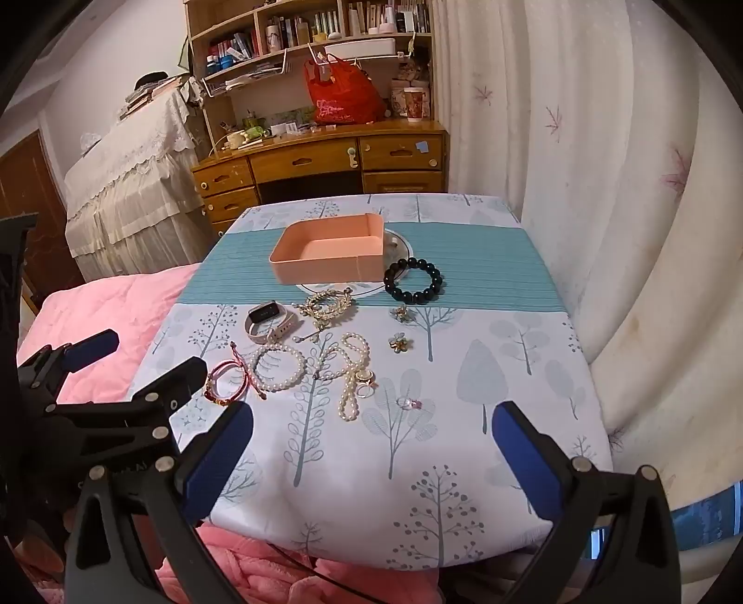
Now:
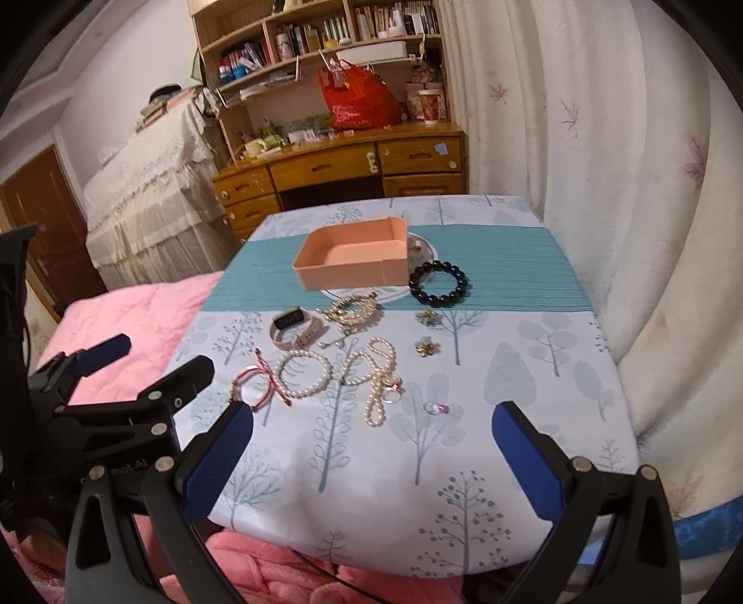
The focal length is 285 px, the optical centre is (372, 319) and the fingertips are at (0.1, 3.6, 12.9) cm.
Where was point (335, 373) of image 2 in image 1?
[309, 368]
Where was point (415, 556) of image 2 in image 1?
[391, 549]
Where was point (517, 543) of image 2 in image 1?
[491, 536]
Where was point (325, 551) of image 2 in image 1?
[302, 545]
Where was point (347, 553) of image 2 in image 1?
[323, 546]
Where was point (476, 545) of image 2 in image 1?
[451, 538]
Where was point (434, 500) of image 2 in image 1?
[408, 494]
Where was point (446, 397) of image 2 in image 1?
[418, 392]
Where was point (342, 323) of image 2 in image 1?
[317, 318]
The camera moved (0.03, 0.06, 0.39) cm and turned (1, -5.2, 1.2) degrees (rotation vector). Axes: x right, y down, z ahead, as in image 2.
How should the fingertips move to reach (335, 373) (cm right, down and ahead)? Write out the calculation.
In image 1: (309, 368)
Lens distortion: small
With the camera's turn undone = (309, 368) rotated by (-1, 5.2, -1.2) degrees = (337, 373)
Parallax in x = 337 - 335 = 2 px, too small to triangulate
Estimated depth ≈ 33.1 cm
Right of the camera ≈ -4.5 cm
Down from the camera ≈ 6.4 cm
From the fingertips = (right, down, depth) - fingertips = (-4.5, 6.4, 33.1) - (0.1, 3.6, 12.9) = (-4.6, 2.8, 20.2) cm
Between the fingers? no
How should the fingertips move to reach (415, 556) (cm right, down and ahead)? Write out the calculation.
In image 1: (391, 549)
Lens distortion: too large to triangulate
Estimated depth ≈ 18.0 cm
Right of the camera ≈ 3.6 cm
Down from the camera ≈ 20.3 cm
From the fingertips = (right, down, depth) - fingertips = (3.6, 20.3, 18.0) - (0.1, 3.6, 12.9) = (3.5, 16.7, 5.1) cm
Between the fingers? no
